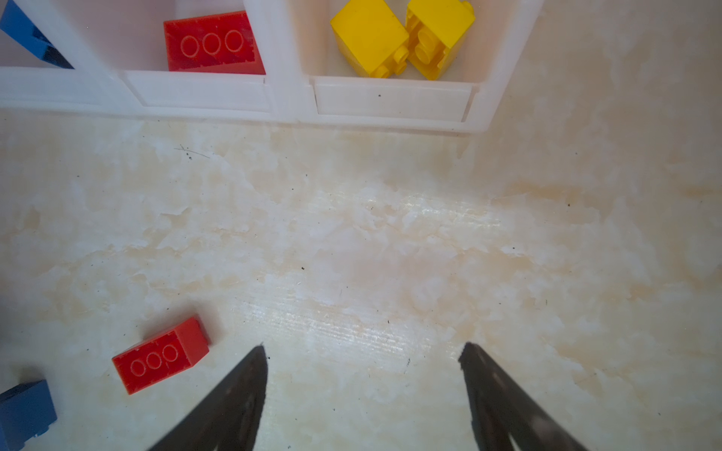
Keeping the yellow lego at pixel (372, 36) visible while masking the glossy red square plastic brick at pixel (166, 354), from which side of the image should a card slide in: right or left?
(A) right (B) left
B
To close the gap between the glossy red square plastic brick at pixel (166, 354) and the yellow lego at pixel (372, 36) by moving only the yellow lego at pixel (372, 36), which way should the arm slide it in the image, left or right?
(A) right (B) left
B
